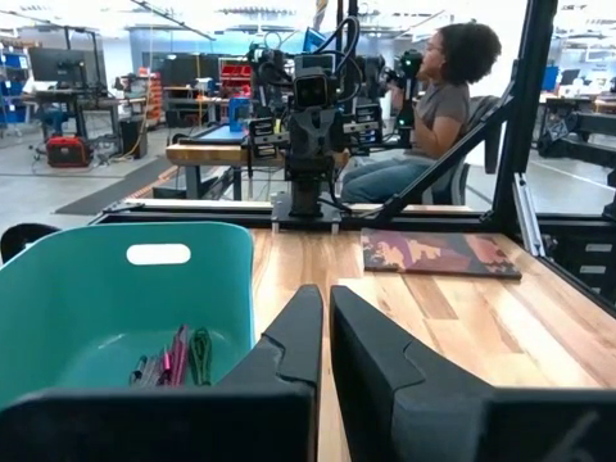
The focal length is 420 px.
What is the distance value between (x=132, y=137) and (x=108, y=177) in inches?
37.21

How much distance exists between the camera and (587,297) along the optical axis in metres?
0.532

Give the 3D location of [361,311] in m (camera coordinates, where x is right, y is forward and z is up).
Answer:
(0.011, 0.089, -0.017)

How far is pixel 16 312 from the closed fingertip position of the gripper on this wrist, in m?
0.345

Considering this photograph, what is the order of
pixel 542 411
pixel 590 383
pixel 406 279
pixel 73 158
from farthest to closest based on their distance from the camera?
1. pixel 73 158
2. pixel 406 279
3. pixel 590 383
4. pixel 542 411

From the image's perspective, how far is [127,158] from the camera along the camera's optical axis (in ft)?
17.046

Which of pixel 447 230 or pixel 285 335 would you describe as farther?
pixel 447 230

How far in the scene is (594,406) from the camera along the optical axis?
36 millimetres

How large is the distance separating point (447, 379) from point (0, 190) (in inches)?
196.56

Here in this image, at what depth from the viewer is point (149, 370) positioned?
372 millimetres

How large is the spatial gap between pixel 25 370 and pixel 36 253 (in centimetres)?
10.2

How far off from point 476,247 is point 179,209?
0.546 m

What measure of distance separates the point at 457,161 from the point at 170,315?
53.5 cm

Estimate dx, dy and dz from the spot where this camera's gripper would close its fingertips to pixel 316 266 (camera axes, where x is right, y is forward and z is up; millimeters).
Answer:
(5, 499, -32)

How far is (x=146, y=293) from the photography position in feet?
1.423

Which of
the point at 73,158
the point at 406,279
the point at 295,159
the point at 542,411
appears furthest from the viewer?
the point at 73,158

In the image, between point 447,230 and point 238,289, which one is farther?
point 447,230

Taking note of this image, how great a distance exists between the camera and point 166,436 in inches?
1.39

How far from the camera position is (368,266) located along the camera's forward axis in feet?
1.974

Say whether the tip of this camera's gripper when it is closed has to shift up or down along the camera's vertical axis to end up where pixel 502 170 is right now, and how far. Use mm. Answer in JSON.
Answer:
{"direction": "up", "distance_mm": 127}

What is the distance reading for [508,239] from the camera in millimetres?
725

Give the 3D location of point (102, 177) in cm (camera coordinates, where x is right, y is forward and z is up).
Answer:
(-222.3, 440.6, 57.4)

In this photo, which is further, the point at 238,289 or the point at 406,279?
the point at 406,279

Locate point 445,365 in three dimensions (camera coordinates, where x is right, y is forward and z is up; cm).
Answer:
(2.2, 6.6, -2.1)

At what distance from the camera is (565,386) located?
372 mm

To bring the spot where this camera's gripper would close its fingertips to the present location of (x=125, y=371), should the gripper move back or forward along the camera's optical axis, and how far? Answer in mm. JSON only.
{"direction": "forward", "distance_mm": 265}

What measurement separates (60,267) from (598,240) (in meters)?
0.845
